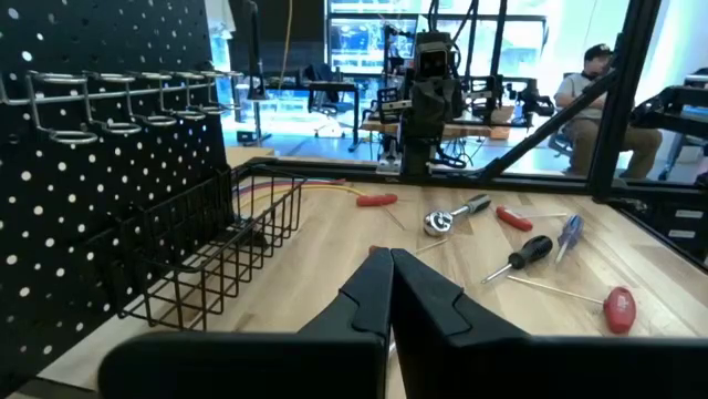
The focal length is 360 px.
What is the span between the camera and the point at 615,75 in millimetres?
598

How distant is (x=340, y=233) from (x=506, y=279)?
0.661 ft

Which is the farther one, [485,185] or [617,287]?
[485,185]

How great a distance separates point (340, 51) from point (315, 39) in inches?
10.60

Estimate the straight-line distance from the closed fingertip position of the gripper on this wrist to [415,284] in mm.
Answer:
31

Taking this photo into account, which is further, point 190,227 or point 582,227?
point 582,227

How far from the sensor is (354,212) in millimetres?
514

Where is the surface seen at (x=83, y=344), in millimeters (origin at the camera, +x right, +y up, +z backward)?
(-221, -114, -286)

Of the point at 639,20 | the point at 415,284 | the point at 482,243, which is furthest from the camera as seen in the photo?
the point at 639,20

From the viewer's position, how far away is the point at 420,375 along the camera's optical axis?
7.2 centimetres

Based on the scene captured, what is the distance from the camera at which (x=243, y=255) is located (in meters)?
0.409

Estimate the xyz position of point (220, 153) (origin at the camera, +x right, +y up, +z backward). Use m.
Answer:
(-0.173, 0.062, -0.451)

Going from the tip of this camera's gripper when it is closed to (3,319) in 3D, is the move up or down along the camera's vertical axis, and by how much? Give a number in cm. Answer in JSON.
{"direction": "down", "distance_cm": 5.5}

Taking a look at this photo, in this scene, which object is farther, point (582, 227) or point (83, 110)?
point (582, 227)

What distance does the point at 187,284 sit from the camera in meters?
0.354

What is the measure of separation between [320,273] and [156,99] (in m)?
0.236

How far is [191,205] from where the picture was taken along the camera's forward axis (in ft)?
1.310

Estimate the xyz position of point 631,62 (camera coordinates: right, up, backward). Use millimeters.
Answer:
(447, 229, -579)

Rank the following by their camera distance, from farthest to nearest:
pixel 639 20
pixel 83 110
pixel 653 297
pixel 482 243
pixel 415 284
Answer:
pixel 639 20 > pixel 482 243 > pixel 653 297 > pixel 83 110 > pixel 415 284

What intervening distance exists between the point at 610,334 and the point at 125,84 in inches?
18.37

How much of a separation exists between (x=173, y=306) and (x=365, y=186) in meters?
0.355

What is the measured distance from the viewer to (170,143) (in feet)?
1.214

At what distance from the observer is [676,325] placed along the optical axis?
311mm

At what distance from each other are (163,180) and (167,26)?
0.499 ft

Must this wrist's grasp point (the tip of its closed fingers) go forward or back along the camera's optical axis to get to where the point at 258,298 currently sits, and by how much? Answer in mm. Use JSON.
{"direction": "forward", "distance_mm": 231}

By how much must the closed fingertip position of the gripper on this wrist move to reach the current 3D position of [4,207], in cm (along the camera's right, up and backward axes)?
(-23.7, 1.6, -11.9)

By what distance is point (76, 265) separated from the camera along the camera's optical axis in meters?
0.273
